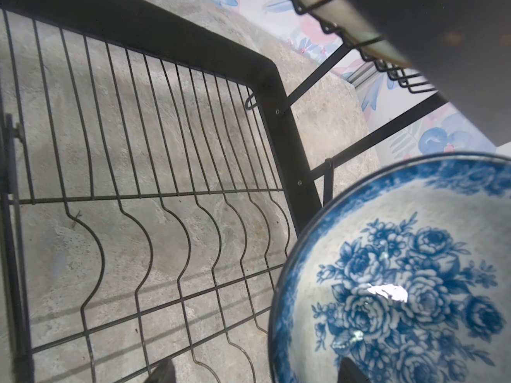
- A vertical line starts at the photo's centre and slides sideways. To reach a side edge without ever crossing the blue-patterned bowl at pixel column 504, row 349, which way should it slide, right or left?
- Left
- If the dish rack at pixel column 89, row 175 were pushed a little toward the right edge of the frame, would it get farther from the centre?
- No
- If the centre marker had to be moved to sit on the dish rack at pixel column 89, row 175, should the marker go right or left?
- Left
- If the blue-patterned bowl at pixel column 504, row 349 were pushed a little toward the left edge of the frame, would it get farther from the centre?
- No
